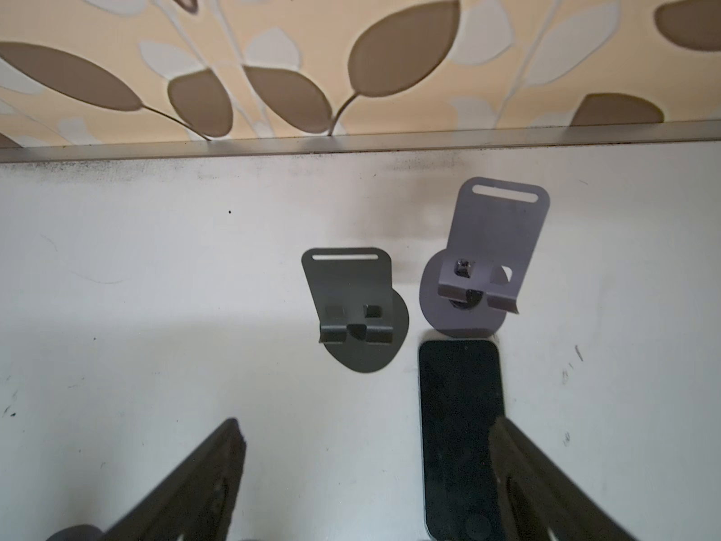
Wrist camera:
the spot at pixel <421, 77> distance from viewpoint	0.290 m
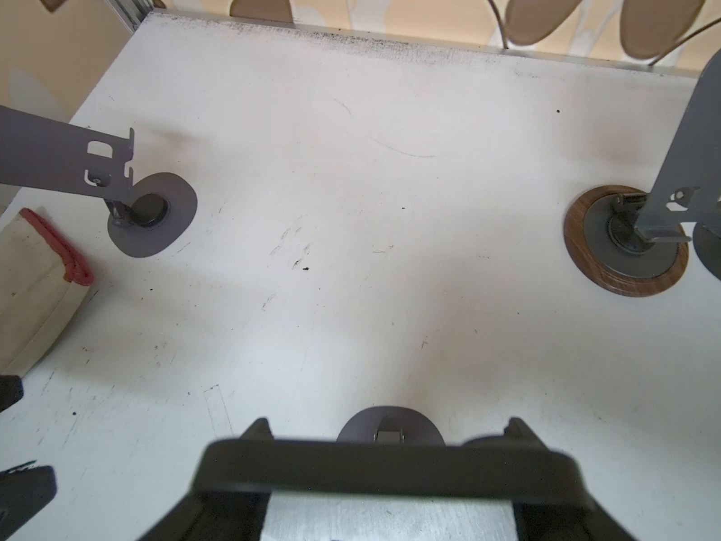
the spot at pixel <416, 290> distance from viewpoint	0.249 m
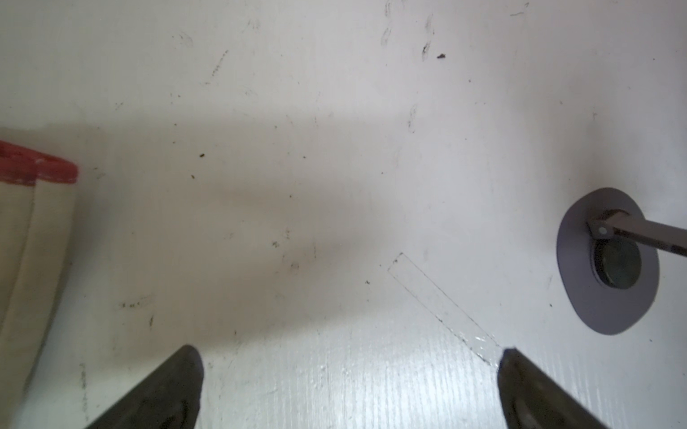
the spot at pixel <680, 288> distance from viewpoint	0.205 m
